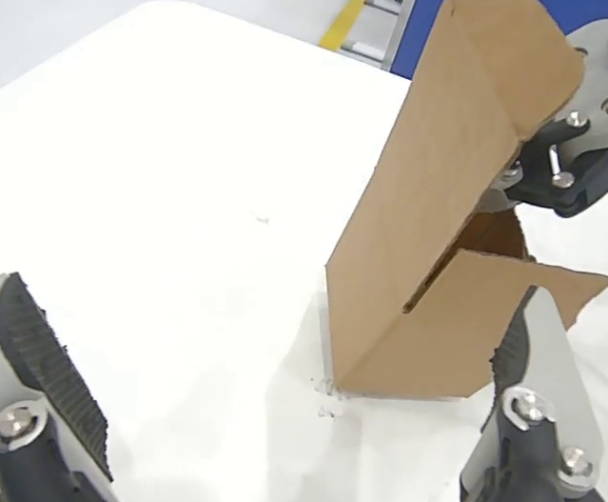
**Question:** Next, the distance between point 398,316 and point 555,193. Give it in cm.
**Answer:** 8.5

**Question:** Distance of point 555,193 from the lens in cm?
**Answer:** 19.1

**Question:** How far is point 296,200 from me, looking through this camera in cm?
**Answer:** 34.8

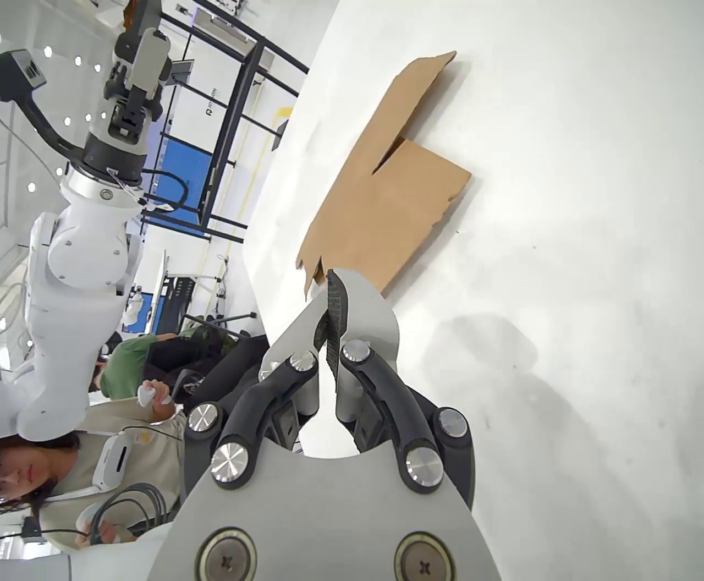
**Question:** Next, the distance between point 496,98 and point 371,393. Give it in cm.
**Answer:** 18.4

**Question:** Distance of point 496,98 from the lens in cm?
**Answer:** 15.1

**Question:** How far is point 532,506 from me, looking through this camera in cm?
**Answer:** 10.1

